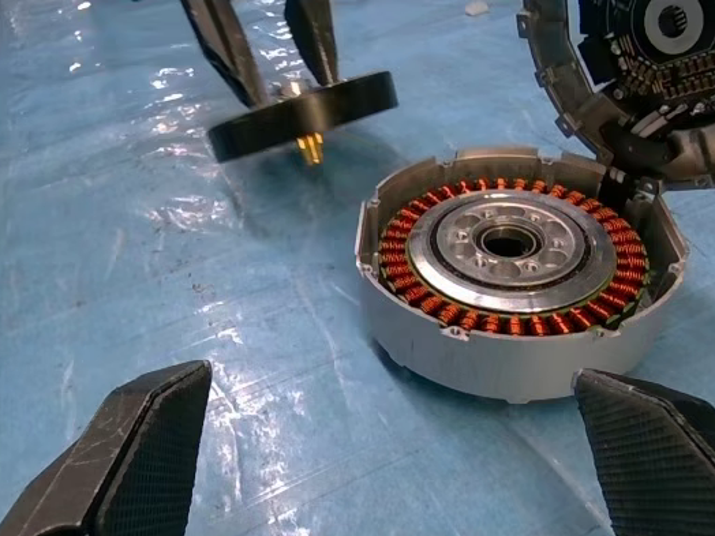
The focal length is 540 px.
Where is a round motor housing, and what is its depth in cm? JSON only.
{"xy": [515, 255], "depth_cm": 17.1}
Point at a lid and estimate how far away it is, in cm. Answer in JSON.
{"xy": [663, 94], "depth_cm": 14.6}
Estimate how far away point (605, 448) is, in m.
0.092
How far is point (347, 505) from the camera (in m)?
0.141
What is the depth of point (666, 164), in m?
0.154
